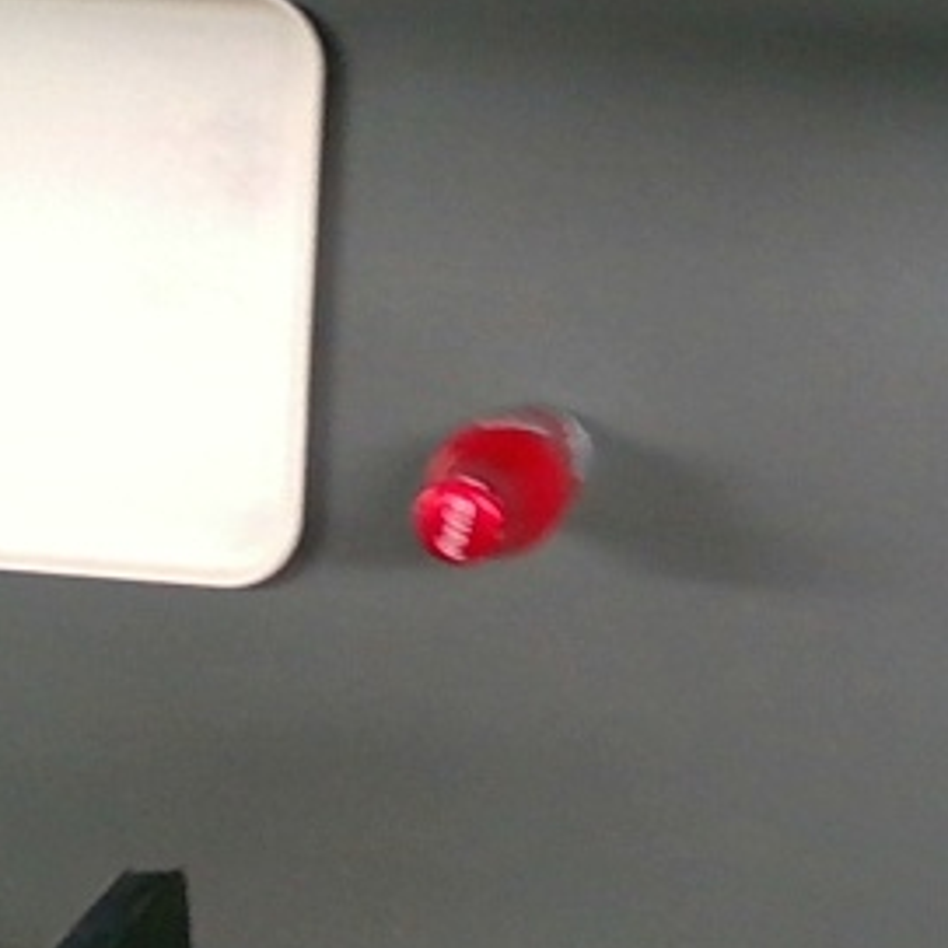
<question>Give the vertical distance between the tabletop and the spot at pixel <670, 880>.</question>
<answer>0.0 centimeters.</answer>
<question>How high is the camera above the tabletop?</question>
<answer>60.6 centimeters.</answer>
